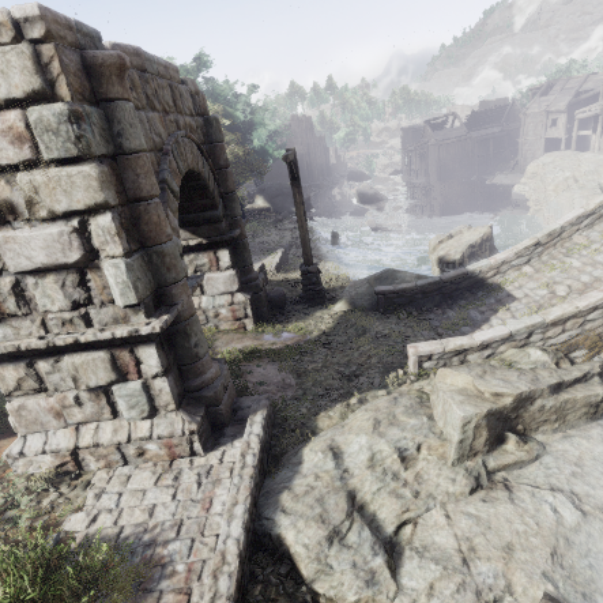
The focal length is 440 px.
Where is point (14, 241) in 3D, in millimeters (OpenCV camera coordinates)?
(-3651, -747, 5980)

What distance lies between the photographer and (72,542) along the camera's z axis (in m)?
5.82

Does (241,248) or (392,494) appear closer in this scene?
(392,494)

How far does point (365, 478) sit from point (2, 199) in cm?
616

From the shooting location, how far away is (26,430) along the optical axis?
280 inches

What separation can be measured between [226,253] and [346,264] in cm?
1191

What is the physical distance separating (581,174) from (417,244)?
51.5 ft

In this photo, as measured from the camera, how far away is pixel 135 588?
4.90 meters

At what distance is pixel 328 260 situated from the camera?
23210 millimetres

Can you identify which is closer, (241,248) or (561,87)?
(241,248)

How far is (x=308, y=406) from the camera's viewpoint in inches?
343

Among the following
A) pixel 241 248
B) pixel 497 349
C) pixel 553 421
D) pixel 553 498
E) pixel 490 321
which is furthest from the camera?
pixel 241 248

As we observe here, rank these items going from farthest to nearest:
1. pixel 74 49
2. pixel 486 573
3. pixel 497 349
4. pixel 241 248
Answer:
pixel 241 248 > pixel 497 349 > pixel 74 49 > pixel 486 573

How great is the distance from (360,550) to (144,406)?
3.81 meters

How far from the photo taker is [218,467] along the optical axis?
21.9 feet

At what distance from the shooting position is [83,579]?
500 centimetres

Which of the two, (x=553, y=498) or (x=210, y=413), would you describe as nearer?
(x=553, y=498)

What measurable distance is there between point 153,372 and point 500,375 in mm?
6050

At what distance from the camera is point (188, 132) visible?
9791 millimetres

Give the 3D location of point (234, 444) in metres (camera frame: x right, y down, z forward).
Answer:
(-1.06, 2.35, 7.12)

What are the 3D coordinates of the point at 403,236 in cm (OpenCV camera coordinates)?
(771, -480, 3220)

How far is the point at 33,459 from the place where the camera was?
7.12 m

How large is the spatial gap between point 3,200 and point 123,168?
1.48 m
